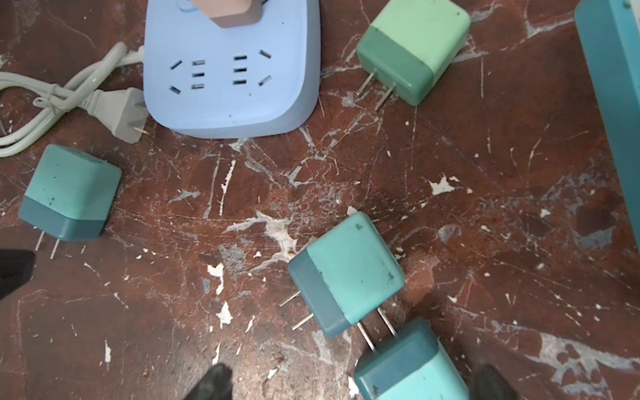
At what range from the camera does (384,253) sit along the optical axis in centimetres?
17.2

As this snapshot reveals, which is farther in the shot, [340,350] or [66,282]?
[66,282]

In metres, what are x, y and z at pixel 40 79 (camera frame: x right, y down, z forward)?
(-0.200, -0.082, 0.271)

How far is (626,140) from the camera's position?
0.15 metres

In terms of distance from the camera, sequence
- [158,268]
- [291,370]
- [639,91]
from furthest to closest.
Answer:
[158,268] > [291,370] > [639,91]

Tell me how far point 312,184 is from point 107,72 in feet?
0.51

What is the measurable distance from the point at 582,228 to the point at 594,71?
0.07m

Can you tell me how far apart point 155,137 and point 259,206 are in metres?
0.09

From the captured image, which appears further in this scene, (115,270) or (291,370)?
(115,270)

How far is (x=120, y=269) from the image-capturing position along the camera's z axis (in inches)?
9.57

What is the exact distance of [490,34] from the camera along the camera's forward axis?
0.610 ft

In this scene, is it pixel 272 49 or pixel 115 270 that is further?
pixel 115 270

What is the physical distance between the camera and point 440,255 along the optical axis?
18.9 centimetres

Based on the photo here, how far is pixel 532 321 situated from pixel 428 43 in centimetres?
13.8

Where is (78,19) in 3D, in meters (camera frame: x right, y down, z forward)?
(-0.172, -0.122, 0.265)

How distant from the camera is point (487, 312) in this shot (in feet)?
0.59

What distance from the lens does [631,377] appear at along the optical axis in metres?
0.16

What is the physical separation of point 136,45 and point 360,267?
208 mm

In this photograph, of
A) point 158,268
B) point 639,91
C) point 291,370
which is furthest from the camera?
point 158,268

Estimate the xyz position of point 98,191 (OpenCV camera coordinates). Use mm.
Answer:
(-134, -6, 232)

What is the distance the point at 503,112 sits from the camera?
182 mm

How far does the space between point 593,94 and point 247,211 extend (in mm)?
197

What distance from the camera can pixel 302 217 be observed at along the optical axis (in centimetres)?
21.1
